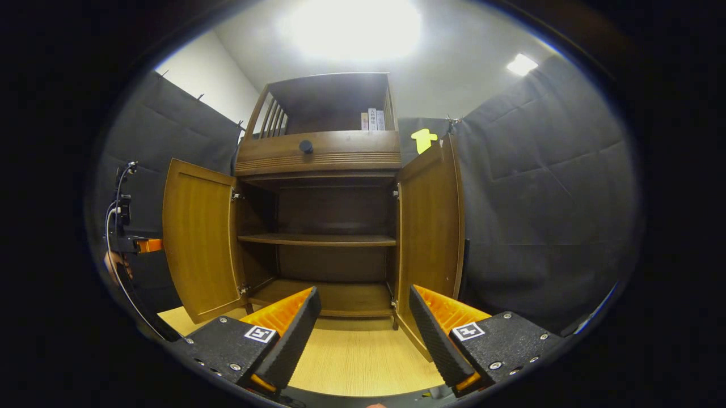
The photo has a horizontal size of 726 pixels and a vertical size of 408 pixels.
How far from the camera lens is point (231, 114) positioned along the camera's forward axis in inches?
49.36

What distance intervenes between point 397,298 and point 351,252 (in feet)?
1.36

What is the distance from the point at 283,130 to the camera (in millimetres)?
843

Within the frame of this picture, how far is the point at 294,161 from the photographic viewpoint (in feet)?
1.68

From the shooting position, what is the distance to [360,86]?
0.68 meters

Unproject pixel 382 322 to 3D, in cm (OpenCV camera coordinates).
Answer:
(7.4, 51.5, 58.6)

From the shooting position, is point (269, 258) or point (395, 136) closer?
point (395, 136)

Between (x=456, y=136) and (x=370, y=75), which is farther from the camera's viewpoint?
(x=456, y=136)

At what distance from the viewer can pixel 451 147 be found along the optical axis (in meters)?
0.25

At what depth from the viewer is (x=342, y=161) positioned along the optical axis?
520 millimetres

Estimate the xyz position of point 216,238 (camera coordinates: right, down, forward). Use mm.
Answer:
(-440, 105, 407)

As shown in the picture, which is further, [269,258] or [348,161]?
[269,258]

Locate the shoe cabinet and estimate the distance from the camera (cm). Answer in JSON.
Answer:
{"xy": [317, 169], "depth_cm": 51.2}

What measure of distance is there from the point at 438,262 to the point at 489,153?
3.027 ft

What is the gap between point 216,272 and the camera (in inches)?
15.01

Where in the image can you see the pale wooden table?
(357, 362)

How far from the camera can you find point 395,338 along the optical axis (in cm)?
46.6

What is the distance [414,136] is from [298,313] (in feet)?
4.70

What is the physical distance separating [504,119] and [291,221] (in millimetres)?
1318
